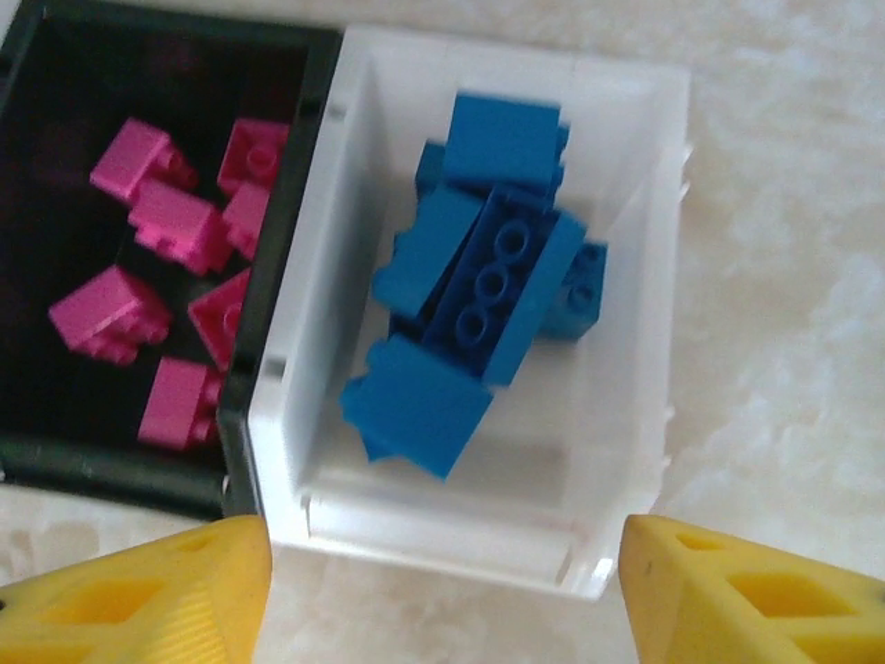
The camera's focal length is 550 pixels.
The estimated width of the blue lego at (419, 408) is 4.0 cm.
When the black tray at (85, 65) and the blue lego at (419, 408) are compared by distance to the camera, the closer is the blue lego.
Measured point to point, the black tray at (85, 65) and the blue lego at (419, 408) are 19.3 cm apart.
